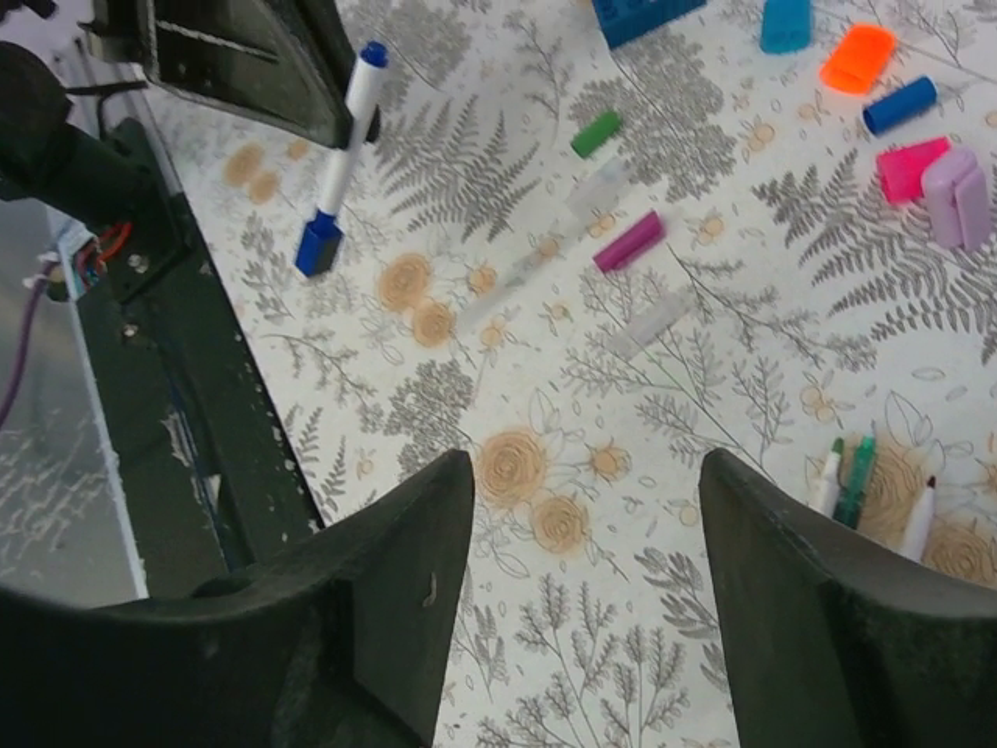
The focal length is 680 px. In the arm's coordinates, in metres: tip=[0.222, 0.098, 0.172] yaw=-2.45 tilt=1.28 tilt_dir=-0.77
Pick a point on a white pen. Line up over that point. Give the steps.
White pen: at (924, 510)
Where the gripper would land: (726, 556)
Gap right in the picture ~ 0.080 m
Gap up in the picture ~ 0.013 m
Picture right, in the arm's axes = (cos(yaw), sin(yaw)) = (cos(-2.45), sin(-2.45)) = (-0.770, -0.638)
Picture up, in the arm's axes = (-sin(yaw), cos(yaw)) = (0.638, -0.770)
Move = gap right * picture right + gap up * picture up = 0.080 * (-0.770, -0.638) + 0.013 * (0.638, -0.770) = (-0.053, -0.061) m
New position = tip + move = (0.222, 0.098) + (-0.053, -0.061) = (0.169, 0.037) m
Length of the move = sqrt((-0.053)**2 + (-0.061)**2) = 0.081 m
Lined up before the move (within 0.02 m)? 0.081 >= 0.02, so no
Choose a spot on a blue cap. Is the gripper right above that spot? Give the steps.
Blue cap: at (905, 102)
Where the gripper would land: (726, 556)
Gap right in the picture ~ 0.106 m
Gap up in the picture ~ 0.205 m
Picture right, in the arm's axes = (cos(yaw), sin(yaw)) = (cos(-2.45), sin(-2.45)) = (-0.770, -0.638)
Picture up, in the arm's axes = (-sin(yaw), cos(yaw)) = (0.638, -0.770)
Move = gap right * picture right + gap up * picture up = 0.106 * (-0.770, -0.638) + 0.205 * (0.638, -0.770) = (0.049, -0.225) m
New position = tip + move = (0.222, 0.098) + (0.049, -0.225) = (0.271, -0.127) m
Length of the move = sqrt(0.049**2 + (-0.225)**2) = 0.230 m
Lined up (within 0.02 m)? 0.230 >= 0.02, so no
